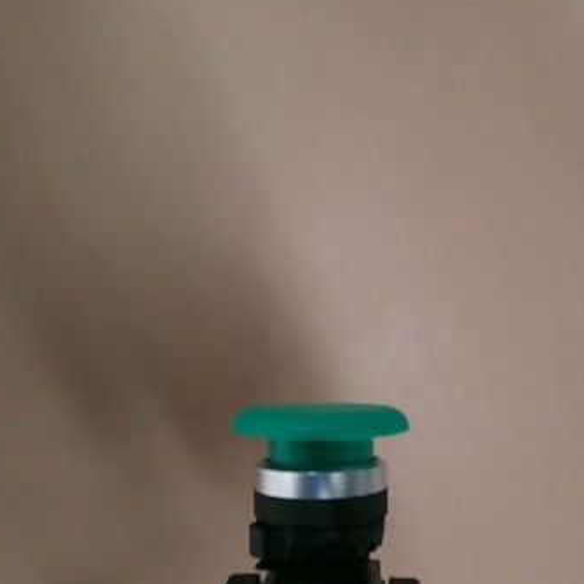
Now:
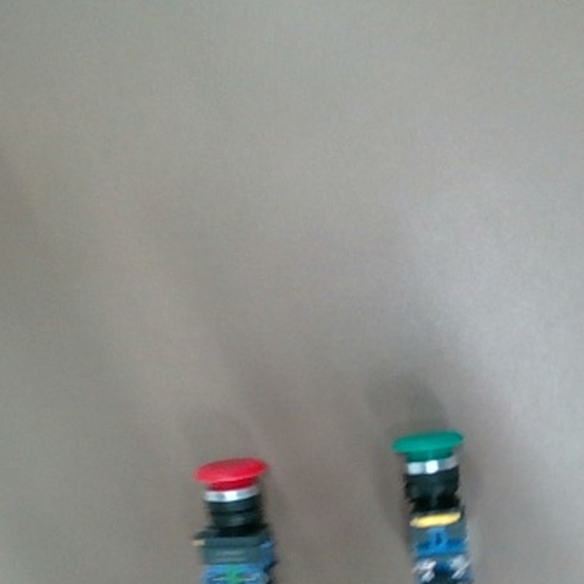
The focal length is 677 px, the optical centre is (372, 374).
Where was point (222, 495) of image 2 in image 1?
out of view
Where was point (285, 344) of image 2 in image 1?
[189, 502]
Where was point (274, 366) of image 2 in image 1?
[174, 528]
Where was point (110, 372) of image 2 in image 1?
out of view
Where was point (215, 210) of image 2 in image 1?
[102, 332]
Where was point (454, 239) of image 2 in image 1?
[398, 394]
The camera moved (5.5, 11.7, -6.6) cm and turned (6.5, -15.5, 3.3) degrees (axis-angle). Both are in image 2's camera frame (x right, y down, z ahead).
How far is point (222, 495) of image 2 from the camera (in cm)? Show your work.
In image 1: out of view, so can't triangulate
Depth by eye ≈ 36.5 cm
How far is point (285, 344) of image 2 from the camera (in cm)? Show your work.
In image 1: (189, 502)
Lens distortion: small
Corrected for the turn = (189, 502) rotated by (-6.5, 15.5, -3.3) degrees = (384, 583)
Parallax in y = 583 − 344 = 239 px
Pixels from centre = 583 − 374 = 209 px
Depth = (focal length × move down − pixels from centre × move ahead) ÷ parallax = (677 × 11.7 − 209 × (-6.6)) ÷ 239 = (7920.9 − (-1379.4)) ÷ 239 = 9300.3 ÷ 239 = 38.9 cm
